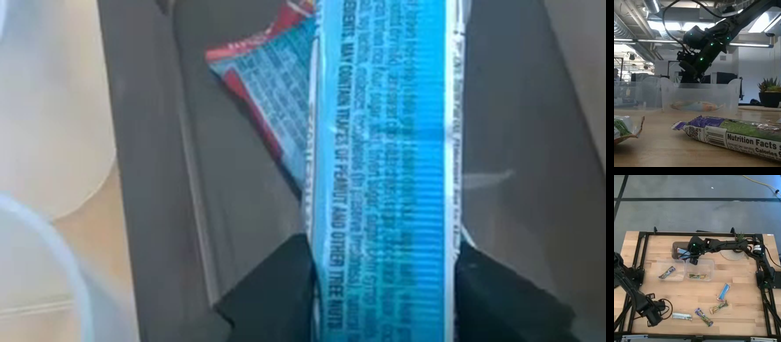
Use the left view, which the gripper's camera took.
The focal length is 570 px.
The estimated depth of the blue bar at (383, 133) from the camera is 8.9 cm.
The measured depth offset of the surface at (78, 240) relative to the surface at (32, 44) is 5.8 cm.
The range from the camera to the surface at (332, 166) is 9.0 cm.
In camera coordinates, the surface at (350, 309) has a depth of 8.4 cm.
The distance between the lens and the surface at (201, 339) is 6.9 cm.
